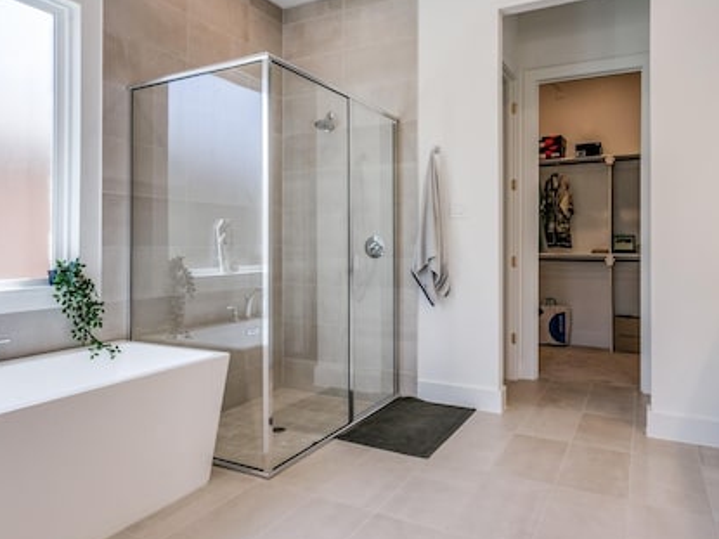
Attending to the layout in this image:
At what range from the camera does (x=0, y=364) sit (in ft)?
7.33

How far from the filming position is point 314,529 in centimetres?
207

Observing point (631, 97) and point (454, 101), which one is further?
point (631, 97)

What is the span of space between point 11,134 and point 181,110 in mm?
814

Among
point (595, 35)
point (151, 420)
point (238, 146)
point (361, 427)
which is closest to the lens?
point (151, 420)

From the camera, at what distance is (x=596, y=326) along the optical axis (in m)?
5.41

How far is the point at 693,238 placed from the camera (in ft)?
9.34

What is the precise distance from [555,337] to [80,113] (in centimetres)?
475

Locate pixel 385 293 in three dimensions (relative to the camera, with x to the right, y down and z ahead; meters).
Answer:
(0.18, 0.16, 3.68)

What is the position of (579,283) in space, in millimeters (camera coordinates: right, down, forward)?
(2303, 133, 5504)

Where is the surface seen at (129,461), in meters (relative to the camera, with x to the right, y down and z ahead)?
(-0.89, 0.73, 2.02)

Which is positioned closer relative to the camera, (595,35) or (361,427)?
(361,427)

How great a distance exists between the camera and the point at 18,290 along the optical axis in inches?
92.2

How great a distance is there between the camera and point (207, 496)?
2333 millimetres

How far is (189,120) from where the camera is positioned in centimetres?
281

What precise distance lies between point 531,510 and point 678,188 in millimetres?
1894

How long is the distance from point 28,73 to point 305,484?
7.75 feet

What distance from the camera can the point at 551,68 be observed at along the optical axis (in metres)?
3.95

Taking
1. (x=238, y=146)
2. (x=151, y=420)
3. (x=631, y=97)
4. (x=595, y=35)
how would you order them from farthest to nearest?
(x=631, y=97)
(x=595, y=35)
(x=238, y=146)
(x=151, y=420)

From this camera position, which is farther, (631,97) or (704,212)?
(631,97)

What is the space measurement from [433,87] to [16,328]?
110 inches

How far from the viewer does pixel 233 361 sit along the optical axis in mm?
2715

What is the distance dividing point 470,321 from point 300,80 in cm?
186
